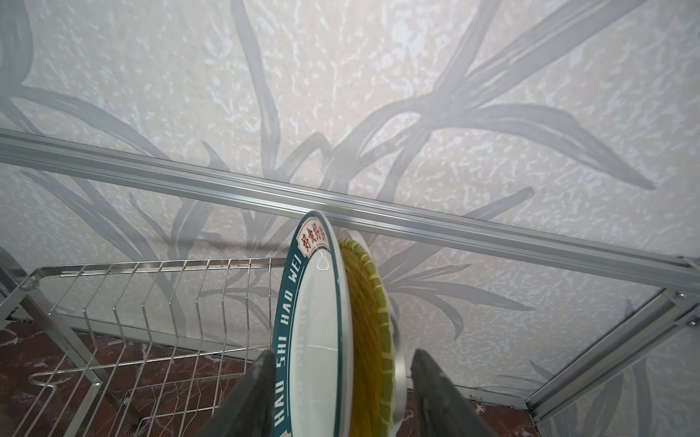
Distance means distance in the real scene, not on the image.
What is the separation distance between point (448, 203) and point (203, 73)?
13.18 inches

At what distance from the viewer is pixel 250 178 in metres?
0.329

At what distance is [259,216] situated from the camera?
0.377 m

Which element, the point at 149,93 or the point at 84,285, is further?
the point at 84,285

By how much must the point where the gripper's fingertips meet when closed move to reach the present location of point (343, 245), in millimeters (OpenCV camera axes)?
(3, -29, 124)

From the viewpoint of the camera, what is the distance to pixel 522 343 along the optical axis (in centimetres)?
47.5

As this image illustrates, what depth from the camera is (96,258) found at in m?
0.456

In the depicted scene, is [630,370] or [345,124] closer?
[345,124]

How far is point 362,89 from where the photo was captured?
0.272 metres

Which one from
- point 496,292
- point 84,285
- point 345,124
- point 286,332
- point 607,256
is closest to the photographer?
point 286,332

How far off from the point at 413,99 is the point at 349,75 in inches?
2.92

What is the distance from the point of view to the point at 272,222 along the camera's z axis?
0.380 metres

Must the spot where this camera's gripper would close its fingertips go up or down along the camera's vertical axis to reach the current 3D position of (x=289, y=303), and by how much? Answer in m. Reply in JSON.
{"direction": "down", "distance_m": 0.036}

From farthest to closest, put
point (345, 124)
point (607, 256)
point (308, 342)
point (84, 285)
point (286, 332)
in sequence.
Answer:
point (84, 285) > point (607, 256) > point (345, 124) > point (286, 332) > point (308, 342)

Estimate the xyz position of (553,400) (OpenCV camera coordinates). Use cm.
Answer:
(44.5, 35.2, 51.3)

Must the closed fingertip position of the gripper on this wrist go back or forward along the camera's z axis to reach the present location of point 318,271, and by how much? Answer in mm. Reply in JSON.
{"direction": "forward", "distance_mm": 135}

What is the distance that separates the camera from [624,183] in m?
0.299

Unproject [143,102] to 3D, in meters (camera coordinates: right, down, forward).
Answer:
(-0.240, -0.135, 0.300)

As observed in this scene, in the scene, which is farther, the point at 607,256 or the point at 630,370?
the point at 630,370

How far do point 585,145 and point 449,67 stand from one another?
0.600 ft

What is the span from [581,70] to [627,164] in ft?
0.428

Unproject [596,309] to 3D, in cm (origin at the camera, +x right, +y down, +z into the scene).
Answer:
(42.5, 13.9, 40.9)

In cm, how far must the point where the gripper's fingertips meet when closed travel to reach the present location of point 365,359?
6.7

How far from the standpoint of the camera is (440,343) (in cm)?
50.1

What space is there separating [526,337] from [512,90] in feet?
1.411

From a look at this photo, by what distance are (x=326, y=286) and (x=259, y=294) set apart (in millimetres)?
309

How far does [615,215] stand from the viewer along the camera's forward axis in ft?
1.054
